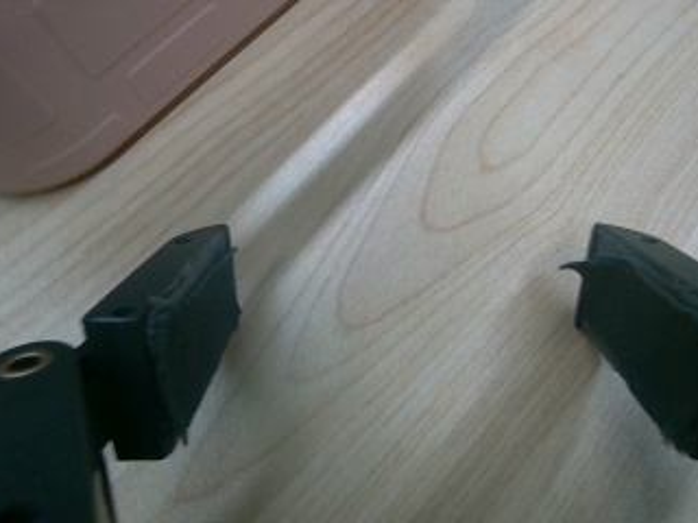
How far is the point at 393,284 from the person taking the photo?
0.349 feet

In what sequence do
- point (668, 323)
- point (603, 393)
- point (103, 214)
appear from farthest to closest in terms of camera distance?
point (103, 214) > point (603, 393) > point (668, 323)

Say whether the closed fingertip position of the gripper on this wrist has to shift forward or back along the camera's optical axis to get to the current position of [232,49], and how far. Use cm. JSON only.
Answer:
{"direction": "forward", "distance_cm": 2.0}

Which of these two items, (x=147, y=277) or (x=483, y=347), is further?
(x=483, y=347)

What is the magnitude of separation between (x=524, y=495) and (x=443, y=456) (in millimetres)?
17

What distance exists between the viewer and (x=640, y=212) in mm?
109

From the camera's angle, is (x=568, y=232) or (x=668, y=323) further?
(x=568, y=232)

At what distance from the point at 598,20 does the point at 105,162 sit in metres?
0.137

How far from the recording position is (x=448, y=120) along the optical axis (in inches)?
4.72

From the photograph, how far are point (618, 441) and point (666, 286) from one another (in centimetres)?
4.2

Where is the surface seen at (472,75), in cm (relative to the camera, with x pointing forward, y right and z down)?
(12.4, 3.3, -5.0)

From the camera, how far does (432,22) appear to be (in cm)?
13.1

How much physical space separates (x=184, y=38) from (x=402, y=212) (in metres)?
0.065

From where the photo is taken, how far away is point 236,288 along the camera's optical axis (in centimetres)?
10.4

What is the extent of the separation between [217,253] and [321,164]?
0.042 m

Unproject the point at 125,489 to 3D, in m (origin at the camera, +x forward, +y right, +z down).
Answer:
(0.096, -0.044, 0.045)

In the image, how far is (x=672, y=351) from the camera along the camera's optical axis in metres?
0.066

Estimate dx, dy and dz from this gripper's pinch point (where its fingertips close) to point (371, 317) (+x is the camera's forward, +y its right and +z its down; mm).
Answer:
(-7, -11, 10)

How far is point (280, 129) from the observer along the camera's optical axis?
0.122 metres

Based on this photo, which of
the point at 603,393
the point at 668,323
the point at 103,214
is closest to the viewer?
the point at 668,323

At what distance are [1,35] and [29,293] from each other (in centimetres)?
5.6

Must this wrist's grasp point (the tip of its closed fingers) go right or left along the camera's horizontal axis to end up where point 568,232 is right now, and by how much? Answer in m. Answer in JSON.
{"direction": "right", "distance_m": 0.036}

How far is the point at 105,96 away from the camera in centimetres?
10.5

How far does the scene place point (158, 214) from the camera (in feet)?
0.379

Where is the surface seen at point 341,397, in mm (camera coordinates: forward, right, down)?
(99, -1, 28)

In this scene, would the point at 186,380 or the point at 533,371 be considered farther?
the point at 533,371

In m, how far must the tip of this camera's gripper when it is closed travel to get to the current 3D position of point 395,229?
0.010
